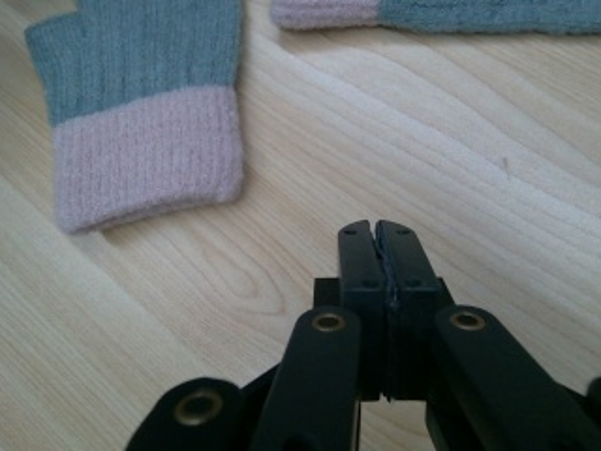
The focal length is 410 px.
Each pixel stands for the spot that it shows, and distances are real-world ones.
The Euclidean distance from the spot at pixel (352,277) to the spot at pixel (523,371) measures 3.5 cm.
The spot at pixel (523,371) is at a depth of 5.5 cm.
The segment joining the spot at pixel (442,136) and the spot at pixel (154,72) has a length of 13.1 cm.
